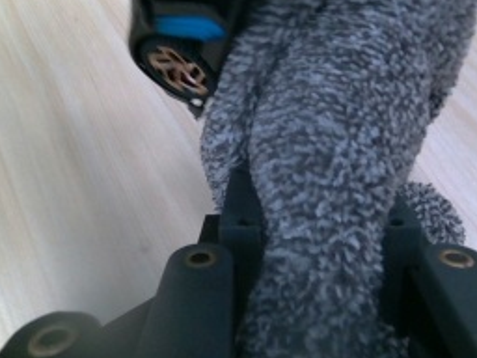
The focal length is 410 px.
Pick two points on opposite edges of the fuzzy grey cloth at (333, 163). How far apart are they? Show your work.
Real size ≈ 4.6 cm
Edges: (202, 140), (406, 176)
Size in pixels = √((406 − 202)² + (176 − 140)²) = 207 px
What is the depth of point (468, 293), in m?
0.062
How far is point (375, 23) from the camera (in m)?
0.077
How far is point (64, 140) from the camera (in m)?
0.199
